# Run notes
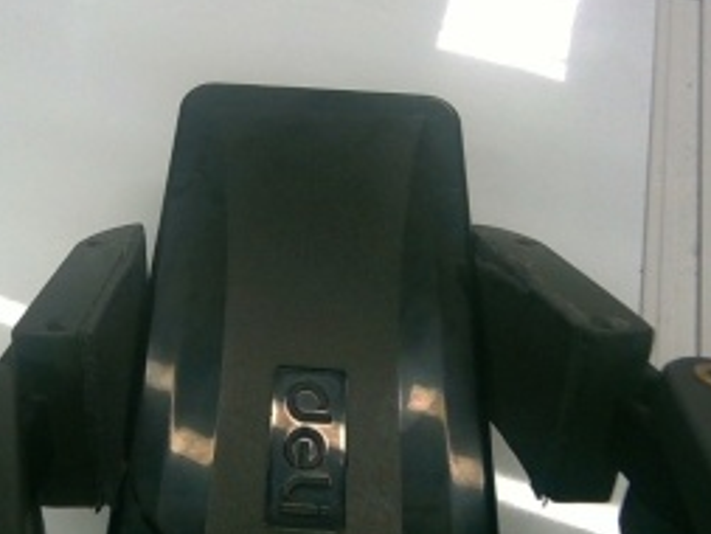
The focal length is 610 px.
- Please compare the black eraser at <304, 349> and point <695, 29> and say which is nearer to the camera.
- Between the black eraser at <304, 349> and point <695, 29>, the lens is nearest to the black eraser at <304, 349>.
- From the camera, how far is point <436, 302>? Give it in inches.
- Along the camera's viewing axis, point <436, 302> is 3.6 inches out.
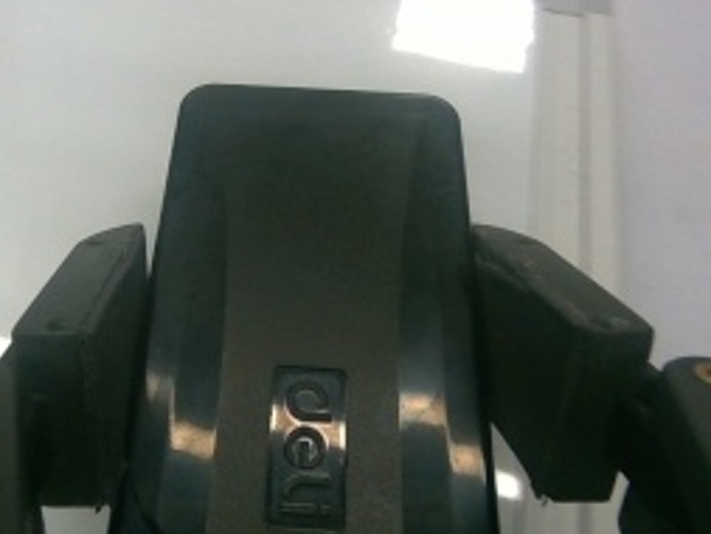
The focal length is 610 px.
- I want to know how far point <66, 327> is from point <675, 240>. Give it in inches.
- From point <66, 327> to point <675, 240> it is 5.4 inches.
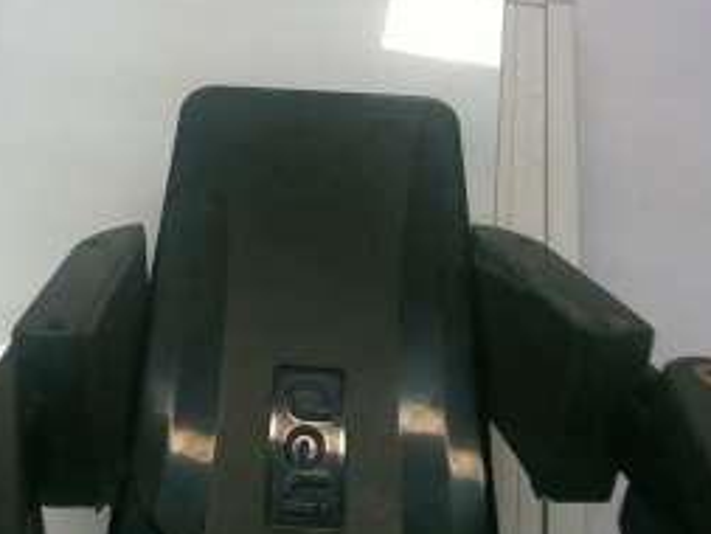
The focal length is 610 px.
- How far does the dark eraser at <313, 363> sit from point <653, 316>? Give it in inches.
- Taking depth into account, point <653, 316> and the dark eraser at <313, 363> are 3.6 inches apart.
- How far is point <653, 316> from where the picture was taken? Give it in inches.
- Point <653, 316> is at a depth of 5.6 inches.
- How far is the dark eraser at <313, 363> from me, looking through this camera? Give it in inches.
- In this image, the depth of the dark eraser at <313, 363> is roughly 3.2 inches.
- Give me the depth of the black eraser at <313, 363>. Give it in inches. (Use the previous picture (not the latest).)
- The black eraser at <313, 363> has a depth from the camera of 3.2 inches.
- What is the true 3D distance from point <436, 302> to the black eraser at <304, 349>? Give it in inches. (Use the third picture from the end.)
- Straight-line distance, point <436, 302> to the black eraser at <304, 349>: 0.8 inches.
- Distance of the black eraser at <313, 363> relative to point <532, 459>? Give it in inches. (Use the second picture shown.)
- Going straight from point <532, 459> to the black eraser at <313, 363> covers 1.2 inches.
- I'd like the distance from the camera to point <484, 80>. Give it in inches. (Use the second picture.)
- From the lens, point <484, 80> is about 6.2 inches away.
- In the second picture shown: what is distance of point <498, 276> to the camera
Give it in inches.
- Point <498, 276> lies at roughly 3.5 inches from the camera.
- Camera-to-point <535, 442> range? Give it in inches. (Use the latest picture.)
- The camera's distance to point <535, 442> comes out to 3.3 inches.
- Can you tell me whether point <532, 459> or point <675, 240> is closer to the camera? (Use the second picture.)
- Out of point <532, 459> and point <675, 240>, closest to the camera is point <532, 459>.
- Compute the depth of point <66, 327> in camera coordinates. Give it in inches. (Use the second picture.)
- The distance from the camera to point <66, 327> is 2.6 inches.
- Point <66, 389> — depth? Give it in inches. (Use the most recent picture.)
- The depth of point <66, 389> is 2.6 inches.
